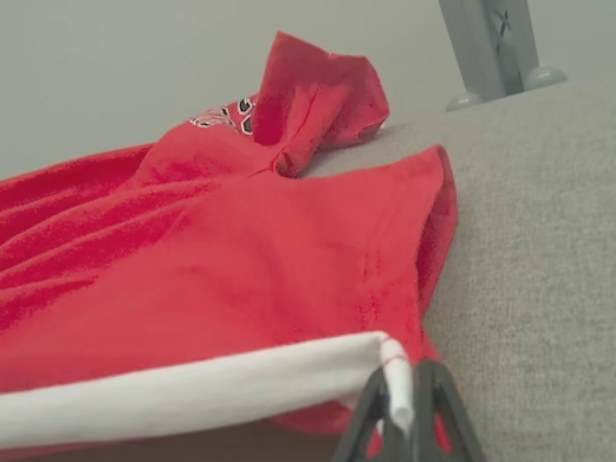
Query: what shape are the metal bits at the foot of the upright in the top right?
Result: rounded, like domes
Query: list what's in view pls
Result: red and white fabric, grey surface, gripper fingers, metal upright, pale background
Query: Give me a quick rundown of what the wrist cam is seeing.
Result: A red piece of fabric with a black and white print lies rumpled on a grey textured surface. A white fabric edge runs across the front and meets dark gripper fingers at the bottom. Behind it there's a plain pale background and a metal upright at the top right.
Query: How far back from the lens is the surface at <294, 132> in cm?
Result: 29.6
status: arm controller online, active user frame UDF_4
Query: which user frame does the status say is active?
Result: The active user frame is UDF_4.
